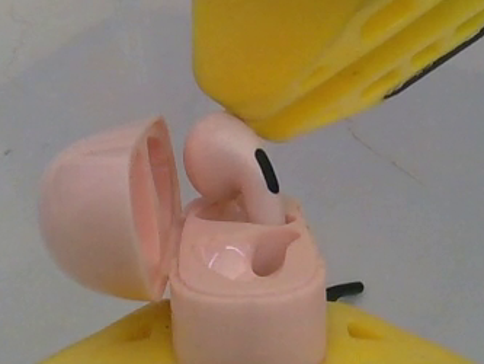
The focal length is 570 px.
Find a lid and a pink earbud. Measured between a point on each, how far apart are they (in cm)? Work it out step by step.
Lid: pixel (109, 190), depth: about 6.9 cm
Pink earbud: pixel (226, 160), depth: about 9.0 cm
Gap in the image plane: about 1.4 cm
Depth gap = 9.0 - 6.9 = 2.1 cm
Distance = sqrt(gap in the image plane^2 + depth gap^2) = sqrt(1.4^2 + 2.1^2) = 2.5 cm
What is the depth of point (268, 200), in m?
0.088
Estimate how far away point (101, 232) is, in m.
0.070
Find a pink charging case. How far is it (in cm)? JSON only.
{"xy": [246, 281], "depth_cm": 6.9}
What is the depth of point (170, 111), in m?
0.426
